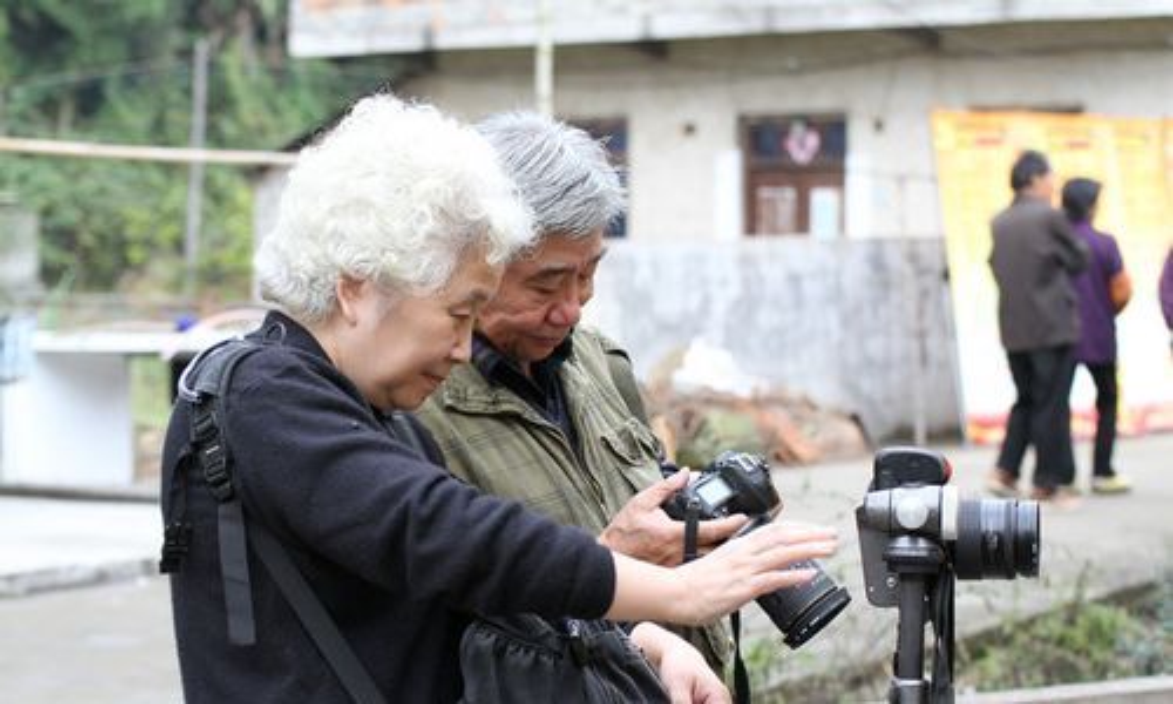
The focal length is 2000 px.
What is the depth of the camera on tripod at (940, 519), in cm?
254.9
